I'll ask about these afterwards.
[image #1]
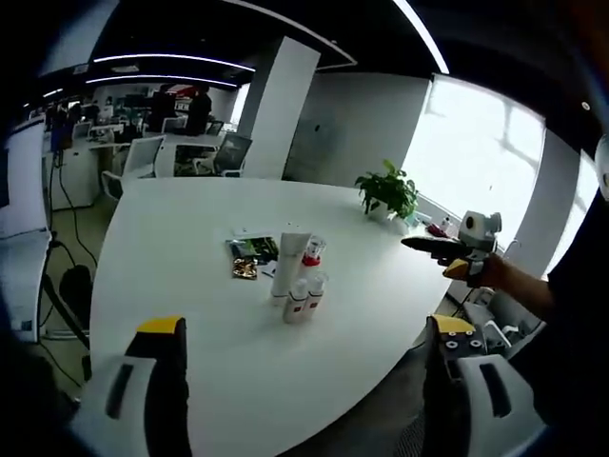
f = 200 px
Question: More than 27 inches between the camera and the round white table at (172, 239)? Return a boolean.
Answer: false

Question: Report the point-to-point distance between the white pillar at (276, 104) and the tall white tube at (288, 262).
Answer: Approximately 113.1 inches.

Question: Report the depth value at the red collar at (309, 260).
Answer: 15.7 inches from the camera.

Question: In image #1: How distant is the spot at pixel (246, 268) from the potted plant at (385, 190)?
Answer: Around 35.5 inches, point to point.

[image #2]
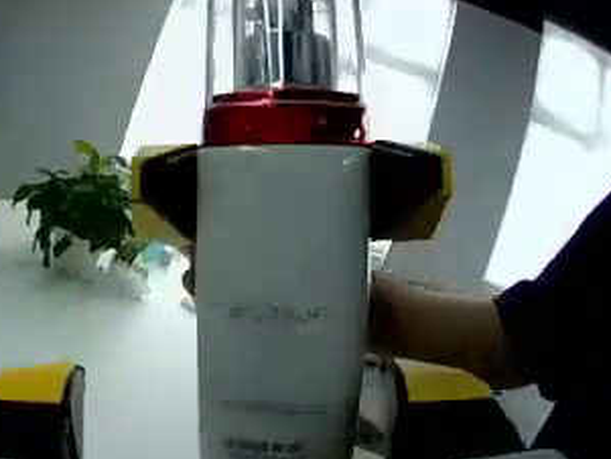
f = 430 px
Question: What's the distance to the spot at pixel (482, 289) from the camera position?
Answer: Maybe 101.1 inches.

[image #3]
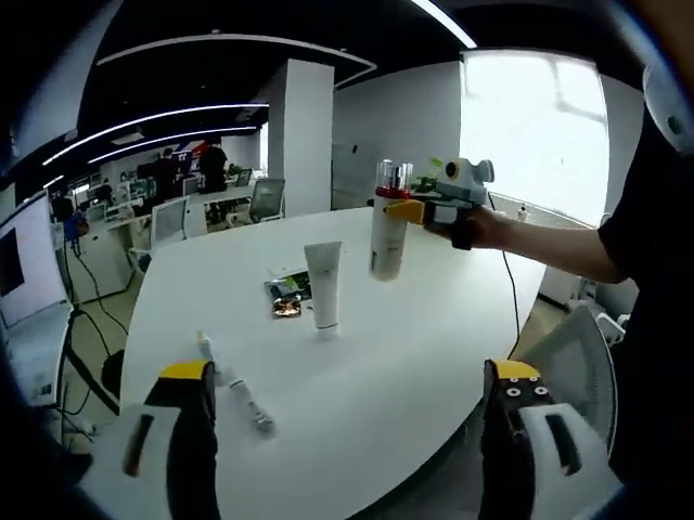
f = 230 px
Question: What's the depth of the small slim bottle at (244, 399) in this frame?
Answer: I'd say 10.6 inches.

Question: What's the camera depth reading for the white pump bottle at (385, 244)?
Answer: I'd say 11.4 inches.

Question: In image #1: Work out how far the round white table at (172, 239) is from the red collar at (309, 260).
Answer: Roughly 16.3 inches.

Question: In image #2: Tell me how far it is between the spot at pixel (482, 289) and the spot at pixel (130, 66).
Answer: Roughly 104.6 inches.

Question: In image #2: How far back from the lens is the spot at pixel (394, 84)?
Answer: Depth: 98.1 inches.

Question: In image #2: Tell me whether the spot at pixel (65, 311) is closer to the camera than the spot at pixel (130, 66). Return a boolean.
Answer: true

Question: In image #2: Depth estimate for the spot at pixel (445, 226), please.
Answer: Its depth is about 99.1 inches.

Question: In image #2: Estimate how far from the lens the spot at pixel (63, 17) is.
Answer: Estimated at 92.2 inches.

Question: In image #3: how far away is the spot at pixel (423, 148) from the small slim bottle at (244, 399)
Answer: 118.5 inches or so.

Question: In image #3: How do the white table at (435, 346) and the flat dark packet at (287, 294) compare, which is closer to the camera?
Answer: the white table

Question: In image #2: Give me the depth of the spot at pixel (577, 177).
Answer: It's about 99.9 inches away.

